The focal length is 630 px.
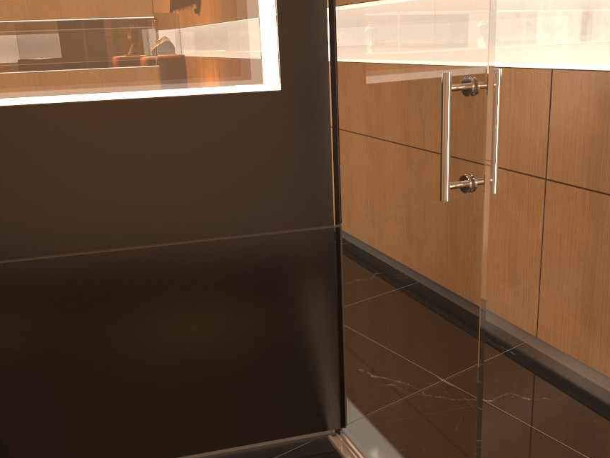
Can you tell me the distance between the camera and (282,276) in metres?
2.42

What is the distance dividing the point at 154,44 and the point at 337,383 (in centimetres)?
148

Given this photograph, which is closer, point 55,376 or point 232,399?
point 55,376

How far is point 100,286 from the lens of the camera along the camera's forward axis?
2273 mm

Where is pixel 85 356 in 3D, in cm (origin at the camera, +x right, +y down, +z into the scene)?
(-80, 46, 233)

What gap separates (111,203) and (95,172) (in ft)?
0.39

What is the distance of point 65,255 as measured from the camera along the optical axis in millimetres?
2221

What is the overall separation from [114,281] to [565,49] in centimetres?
214

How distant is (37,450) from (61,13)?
1.57m

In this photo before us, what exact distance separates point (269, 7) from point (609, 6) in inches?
56.0

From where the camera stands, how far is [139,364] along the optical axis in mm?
2387

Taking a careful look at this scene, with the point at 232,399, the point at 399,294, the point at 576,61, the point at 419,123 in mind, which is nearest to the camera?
the point at 419,123

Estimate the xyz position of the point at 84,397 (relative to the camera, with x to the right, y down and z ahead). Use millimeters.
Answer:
(-815, 622, 2374)

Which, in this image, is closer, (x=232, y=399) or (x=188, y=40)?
(x=188, y=40)

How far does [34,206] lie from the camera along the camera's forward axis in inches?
84.6

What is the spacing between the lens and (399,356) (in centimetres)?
208

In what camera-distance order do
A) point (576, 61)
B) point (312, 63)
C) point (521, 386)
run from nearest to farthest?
point (312, 63) < point (576, 61) < point (521, 386)

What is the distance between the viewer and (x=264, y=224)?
2345 mm

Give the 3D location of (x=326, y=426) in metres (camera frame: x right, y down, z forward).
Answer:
(0.09, 0.81, 2.64)

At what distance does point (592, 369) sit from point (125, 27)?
2536 millimetres

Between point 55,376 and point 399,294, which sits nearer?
point 399,294

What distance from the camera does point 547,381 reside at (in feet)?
9.95

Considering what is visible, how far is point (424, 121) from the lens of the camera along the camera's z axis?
1734mm
